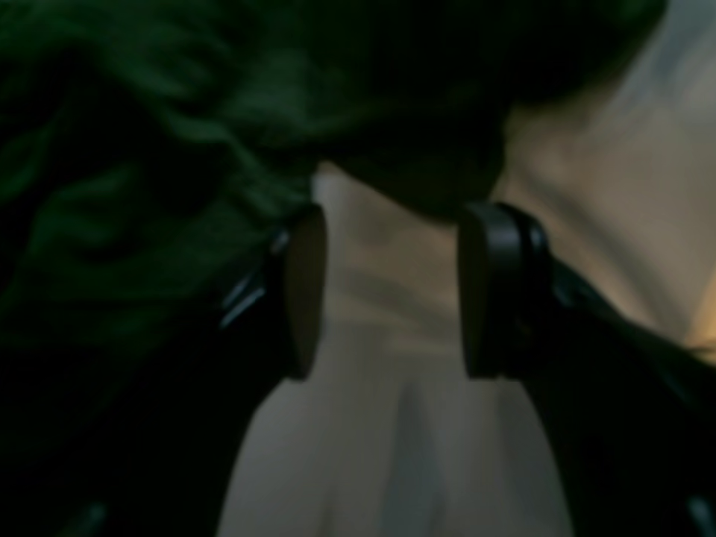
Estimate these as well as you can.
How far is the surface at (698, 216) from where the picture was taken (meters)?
0.188 m.

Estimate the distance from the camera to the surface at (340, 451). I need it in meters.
0.167 m.

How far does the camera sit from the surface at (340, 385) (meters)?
0.173 m.

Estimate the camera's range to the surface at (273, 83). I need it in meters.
0.200 m.

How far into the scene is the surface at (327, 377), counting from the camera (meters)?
0.174 m.

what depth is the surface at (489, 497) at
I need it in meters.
0.161 m.

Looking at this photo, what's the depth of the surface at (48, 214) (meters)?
0.182 m.

